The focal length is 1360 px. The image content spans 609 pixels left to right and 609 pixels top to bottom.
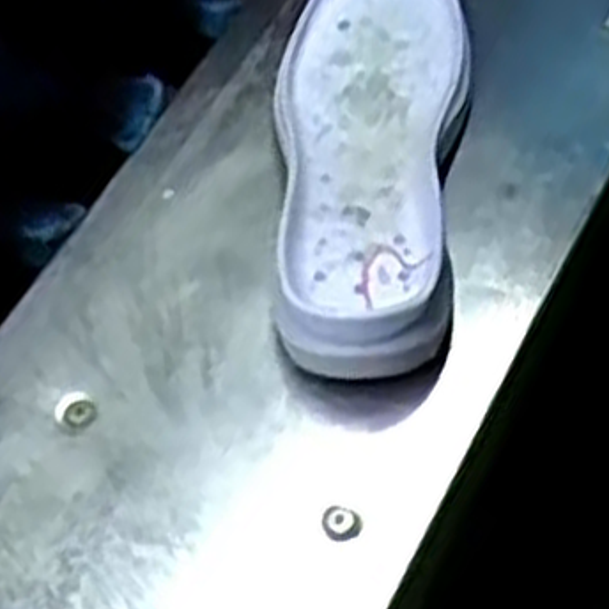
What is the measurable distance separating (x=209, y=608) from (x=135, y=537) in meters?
0.048

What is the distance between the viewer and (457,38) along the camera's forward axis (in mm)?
722

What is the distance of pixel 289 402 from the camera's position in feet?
2.063

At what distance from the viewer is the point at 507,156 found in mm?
703

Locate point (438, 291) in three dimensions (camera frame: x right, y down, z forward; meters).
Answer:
(0.063, -0.006, 0.632)

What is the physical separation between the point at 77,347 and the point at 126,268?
0.048 m

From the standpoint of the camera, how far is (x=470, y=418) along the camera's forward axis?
613mm

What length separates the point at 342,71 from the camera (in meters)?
0.715

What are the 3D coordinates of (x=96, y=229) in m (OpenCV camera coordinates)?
(-0.103, -0.037, 0.700)

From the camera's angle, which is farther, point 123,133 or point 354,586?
point 123,133

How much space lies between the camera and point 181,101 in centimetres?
74.5

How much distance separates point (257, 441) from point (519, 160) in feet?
0.681

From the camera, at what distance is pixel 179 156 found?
2.345 ft

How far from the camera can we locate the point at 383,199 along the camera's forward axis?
0.662 m

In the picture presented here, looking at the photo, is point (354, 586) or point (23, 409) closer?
point (354, 586)

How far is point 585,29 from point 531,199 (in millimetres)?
124

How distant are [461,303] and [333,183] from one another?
0.088 m

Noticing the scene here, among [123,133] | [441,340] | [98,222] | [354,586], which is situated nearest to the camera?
[354,586]

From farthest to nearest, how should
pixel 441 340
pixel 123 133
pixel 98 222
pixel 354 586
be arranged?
1. pixel 123 133
2. pixel 98 222
3. pixel 441 340
4. pixel 354 586

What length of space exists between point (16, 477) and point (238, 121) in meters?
0.220

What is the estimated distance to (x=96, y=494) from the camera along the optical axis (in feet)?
2.000

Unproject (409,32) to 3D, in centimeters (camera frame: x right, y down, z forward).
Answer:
(5.6, -14.4, 72.4)

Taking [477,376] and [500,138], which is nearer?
[477,376]
